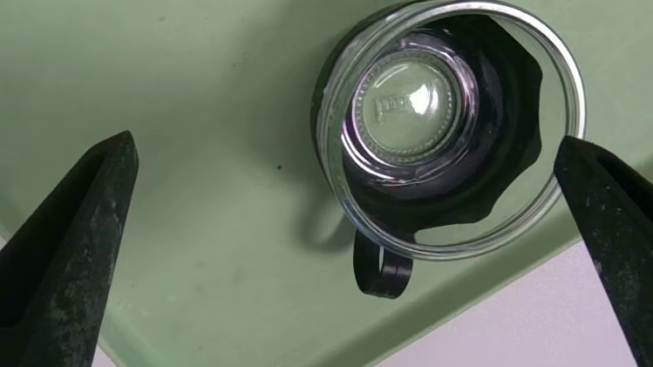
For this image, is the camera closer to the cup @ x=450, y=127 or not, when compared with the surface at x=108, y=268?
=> no
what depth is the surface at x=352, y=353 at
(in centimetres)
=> 23.3 cm
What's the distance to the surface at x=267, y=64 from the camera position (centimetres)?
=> 19.4 cm
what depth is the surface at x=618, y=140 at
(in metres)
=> 0.228 m
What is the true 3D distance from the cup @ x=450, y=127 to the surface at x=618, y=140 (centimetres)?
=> 7.4 cm
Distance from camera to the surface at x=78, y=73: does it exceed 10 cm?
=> yes
